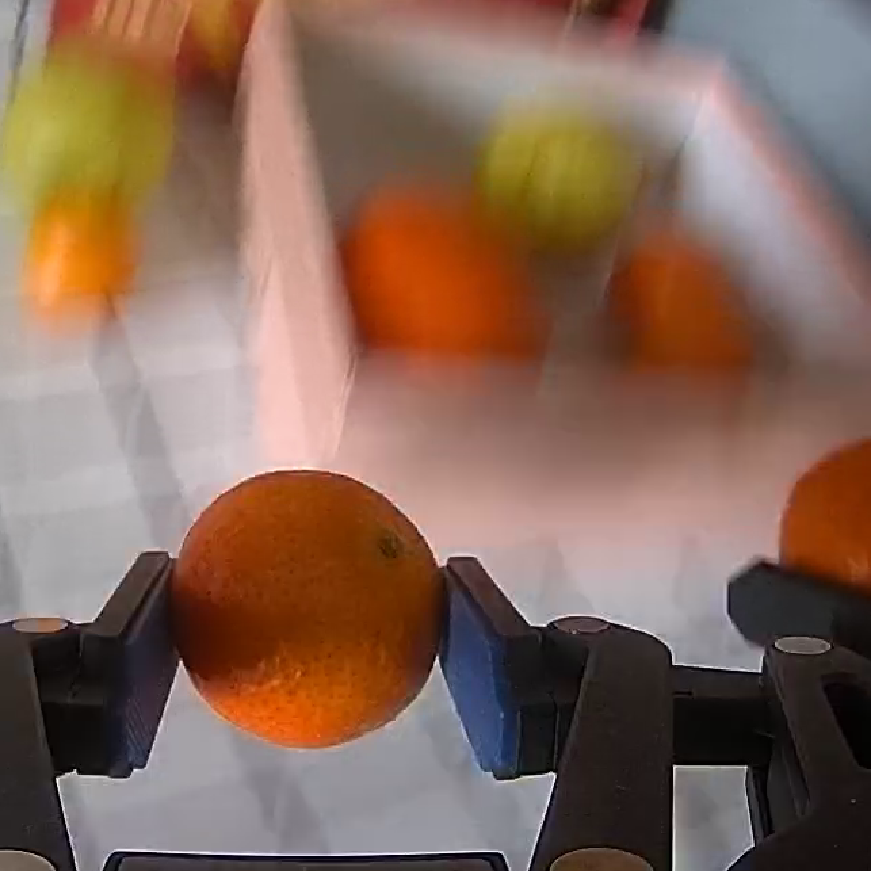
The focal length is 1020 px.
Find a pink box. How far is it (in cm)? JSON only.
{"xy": [362, 92], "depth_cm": 37.1}
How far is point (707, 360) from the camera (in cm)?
28.8
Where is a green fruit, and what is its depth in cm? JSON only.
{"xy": [557, 172], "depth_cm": 33.5}
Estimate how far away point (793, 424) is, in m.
0.243
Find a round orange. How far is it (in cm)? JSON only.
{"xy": [436, 277], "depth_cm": 24.7}
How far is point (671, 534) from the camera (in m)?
0.266
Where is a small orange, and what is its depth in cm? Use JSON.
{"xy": [301, 588], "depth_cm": 12.5}
